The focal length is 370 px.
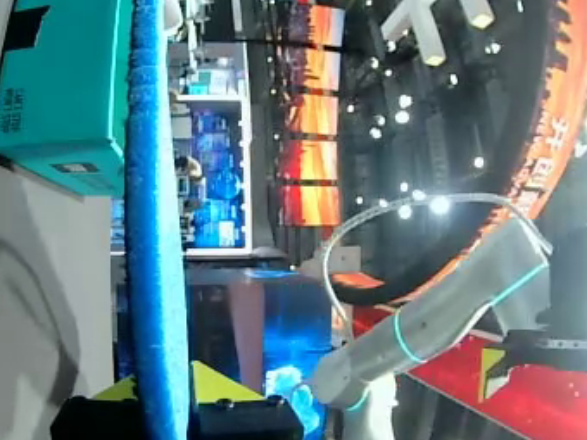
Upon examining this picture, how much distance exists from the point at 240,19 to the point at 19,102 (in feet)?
21.50

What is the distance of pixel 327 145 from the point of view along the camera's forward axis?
635.4 centimetres

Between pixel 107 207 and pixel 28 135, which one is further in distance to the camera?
pixel 107 207

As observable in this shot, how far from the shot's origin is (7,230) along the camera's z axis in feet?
1.07

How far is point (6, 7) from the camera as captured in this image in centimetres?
27.1

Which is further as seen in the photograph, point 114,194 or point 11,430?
point 114,194

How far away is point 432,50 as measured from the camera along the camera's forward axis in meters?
4.34

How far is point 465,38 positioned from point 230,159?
4.19m

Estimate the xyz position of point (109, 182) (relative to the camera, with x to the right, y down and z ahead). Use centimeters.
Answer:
(-27.1, -5.9, 49.4)

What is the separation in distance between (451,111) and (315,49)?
111.55 inches

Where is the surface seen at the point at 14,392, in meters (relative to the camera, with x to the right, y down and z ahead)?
(-0.318, 0.211, 0.305)

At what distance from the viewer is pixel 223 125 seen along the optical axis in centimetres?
596.7

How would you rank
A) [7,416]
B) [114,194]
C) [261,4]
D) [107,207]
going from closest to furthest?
1. [7,416]
2. [114,194]
3. [107,207]
4. [261,4]

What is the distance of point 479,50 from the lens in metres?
3.88

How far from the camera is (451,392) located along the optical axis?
3.74 m

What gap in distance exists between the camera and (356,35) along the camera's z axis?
5.96m

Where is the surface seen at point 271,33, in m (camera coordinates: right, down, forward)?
(-0.218, -3.322, 5.971)

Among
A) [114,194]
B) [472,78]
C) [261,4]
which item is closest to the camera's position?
[114,194]

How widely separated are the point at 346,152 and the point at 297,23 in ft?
8.25

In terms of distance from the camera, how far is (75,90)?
307 mm

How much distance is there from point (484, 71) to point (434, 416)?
4.48 meters

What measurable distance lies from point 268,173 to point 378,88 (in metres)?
2.44

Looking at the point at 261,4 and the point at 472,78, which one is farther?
the point at 261,4
